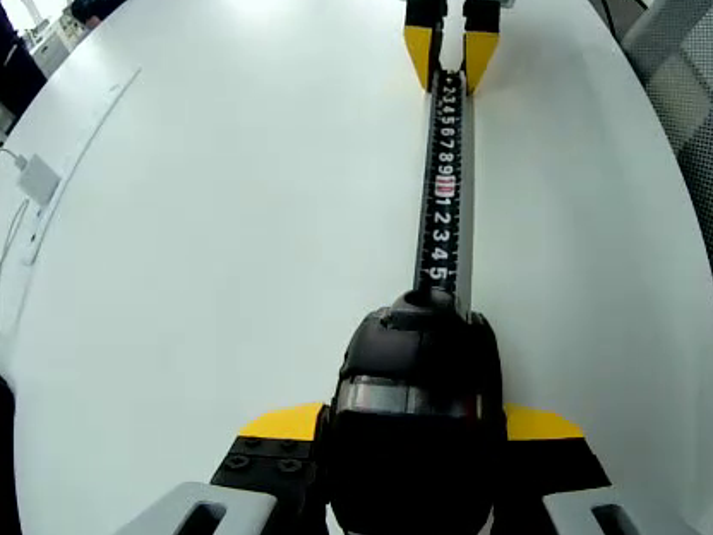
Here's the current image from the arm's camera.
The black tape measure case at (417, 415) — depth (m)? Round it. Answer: 0.08 m
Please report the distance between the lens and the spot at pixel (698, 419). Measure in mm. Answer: 116 mm
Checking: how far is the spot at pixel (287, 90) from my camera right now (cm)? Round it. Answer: 28 cm
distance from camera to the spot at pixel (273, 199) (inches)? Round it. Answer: 9 in
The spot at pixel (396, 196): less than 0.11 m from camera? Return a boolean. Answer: false
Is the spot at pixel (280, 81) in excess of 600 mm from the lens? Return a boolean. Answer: false
